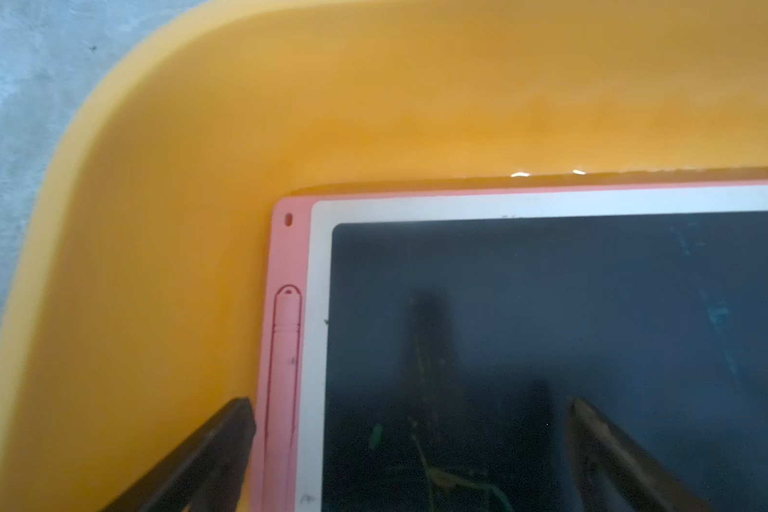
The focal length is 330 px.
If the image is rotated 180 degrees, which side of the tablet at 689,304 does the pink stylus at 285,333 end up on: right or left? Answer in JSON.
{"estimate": "right"}
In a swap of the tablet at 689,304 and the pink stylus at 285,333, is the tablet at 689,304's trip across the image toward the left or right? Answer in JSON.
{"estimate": "left"}
